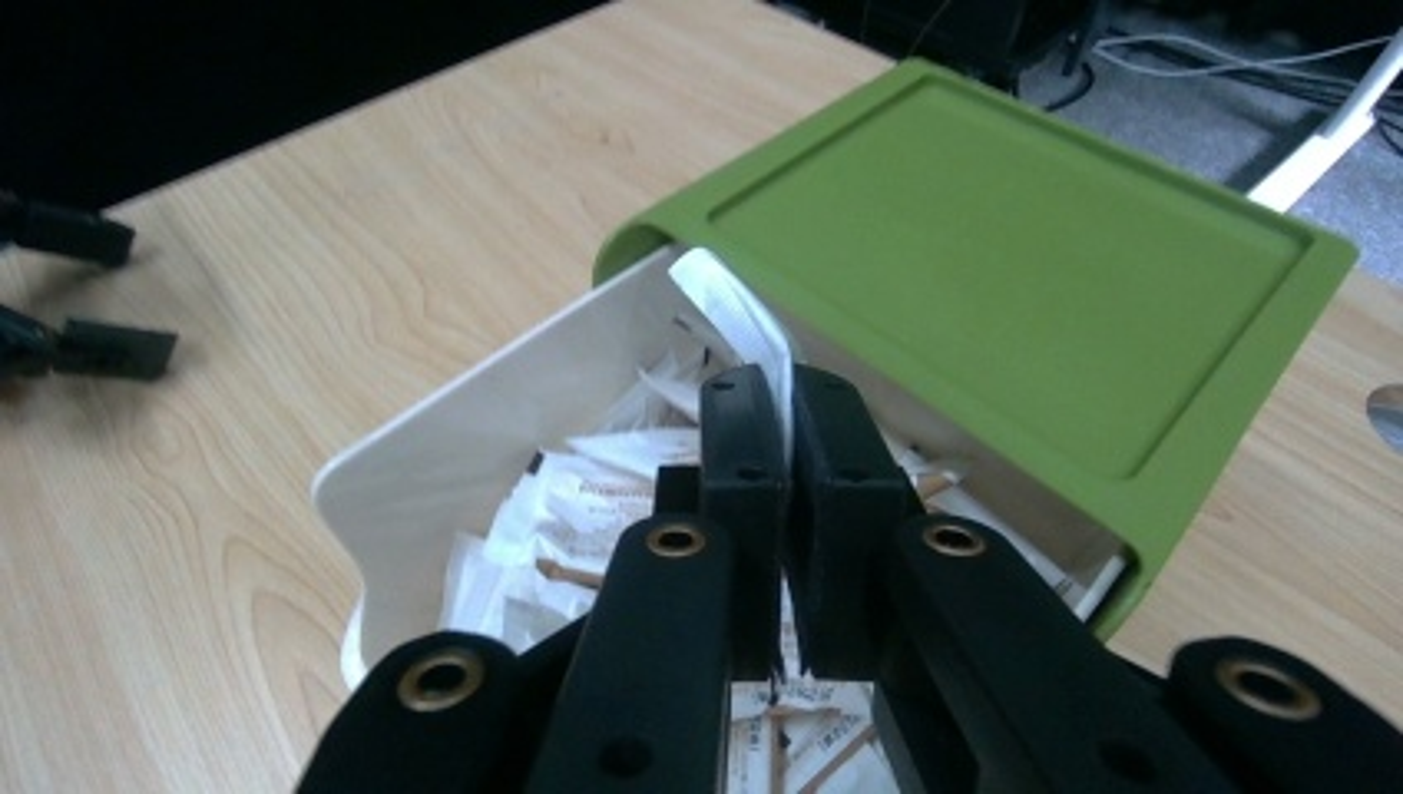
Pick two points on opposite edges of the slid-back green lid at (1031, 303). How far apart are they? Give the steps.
Real size ≈ 13.7 cm
Opposite edges: (789, 134), (1237, 446)
Size in pixels = √((1237 - 789)² + (446 - 134)²) = 546 px
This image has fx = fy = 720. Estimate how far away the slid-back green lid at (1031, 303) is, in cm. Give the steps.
Depth = focal length · real size / size in pixels = 720 · 13.7 / 546 = 18.1 cm
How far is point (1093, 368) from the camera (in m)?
0.158
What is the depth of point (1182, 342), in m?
0.164
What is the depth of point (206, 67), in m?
0.664
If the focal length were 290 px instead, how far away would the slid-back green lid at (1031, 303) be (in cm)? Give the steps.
Depth = focal length · real size / size in pixels = 290 · 13.7 / 546 = 7.3 cm
